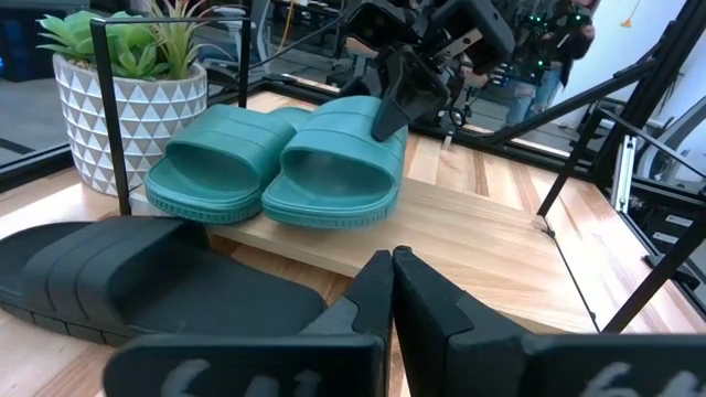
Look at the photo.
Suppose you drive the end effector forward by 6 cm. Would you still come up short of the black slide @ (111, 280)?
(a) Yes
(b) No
(a) Yes
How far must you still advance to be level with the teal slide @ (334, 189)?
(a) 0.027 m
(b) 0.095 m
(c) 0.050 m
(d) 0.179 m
(d) 0.179 m
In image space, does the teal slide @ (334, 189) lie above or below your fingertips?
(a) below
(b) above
(b) above
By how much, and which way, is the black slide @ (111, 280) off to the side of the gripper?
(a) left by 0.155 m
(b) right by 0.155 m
(a) left by 0.155 m
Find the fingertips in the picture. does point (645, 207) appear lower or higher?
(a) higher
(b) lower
(a) higher
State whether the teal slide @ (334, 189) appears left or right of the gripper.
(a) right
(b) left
(b) left
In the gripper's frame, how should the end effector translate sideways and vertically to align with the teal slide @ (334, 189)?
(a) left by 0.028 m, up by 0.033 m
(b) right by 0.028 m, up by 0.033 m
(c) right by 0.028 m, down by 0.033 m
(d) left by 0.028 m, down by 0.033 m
(d) left by 0.028 m, down by 0.033 m
